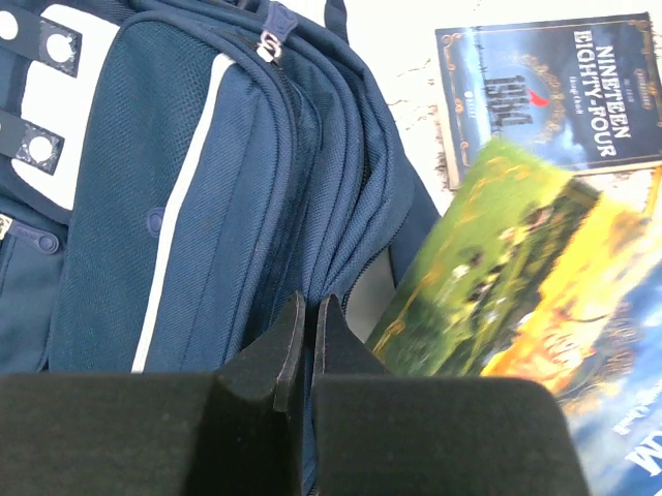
the spot at pixel (381, 162) camera depth - 15 centimeters
the spot at pixel (271, 226) depth estimate - 14 centimeters
sensor-to-spot at pixel (325, 20) distance - 36 centimeters
